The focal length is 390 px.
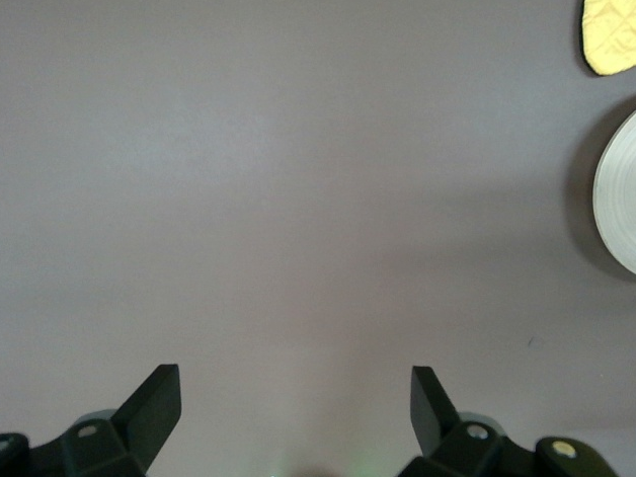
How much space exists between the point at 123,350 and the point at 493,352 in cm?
63.6

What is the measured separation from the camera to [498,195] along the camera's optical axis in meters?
0.608

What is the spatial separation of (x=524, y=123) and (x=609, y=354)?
41.7cm

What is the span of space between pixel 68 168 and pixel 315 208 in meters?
0.397

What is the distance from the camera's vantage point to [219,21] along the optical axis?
0.572 meters

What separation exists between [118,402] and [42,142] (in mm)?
459

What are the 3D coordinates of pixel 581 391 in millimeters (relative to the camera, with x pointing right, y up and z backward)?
(454, -263, -665)

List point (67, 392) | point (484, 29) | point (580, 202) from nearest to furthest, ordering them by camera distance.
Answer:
point (484, 29) < point (580, 202) < point (67, 392)

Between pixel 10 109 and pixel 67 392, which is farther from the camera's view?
pixel 67 392

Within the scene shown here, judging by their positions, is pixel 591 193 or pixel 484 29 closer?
pixel 484 29

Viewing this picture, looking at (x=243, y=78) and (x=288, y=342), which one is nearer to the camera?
(x=243, y=78)

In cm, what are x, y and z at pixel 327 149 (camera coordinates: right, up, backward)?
(1.4, 13.6, -59.9)

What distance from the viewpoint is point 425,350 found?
2.164ft

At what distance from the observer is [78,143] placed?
2.008 feet

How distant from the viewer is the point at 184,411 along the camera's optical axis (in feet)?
2.285

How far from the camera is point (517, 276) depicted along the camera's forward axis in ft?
2.070

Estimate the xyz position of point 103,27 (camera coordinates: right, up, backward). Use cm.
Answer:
(-31.7, 31.2, -58.0)

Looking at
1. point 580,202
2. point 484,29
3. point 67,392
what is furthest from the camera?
point 67,392

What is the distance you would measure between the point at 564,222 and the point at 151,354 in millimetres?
718

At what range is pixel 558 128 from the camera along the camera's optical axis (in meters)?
0.586

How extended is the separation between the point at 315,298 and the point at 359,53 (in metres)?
0.382

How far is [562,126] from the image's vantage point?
1.921 feet

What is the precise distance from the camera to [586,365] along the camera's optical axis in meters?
0.656
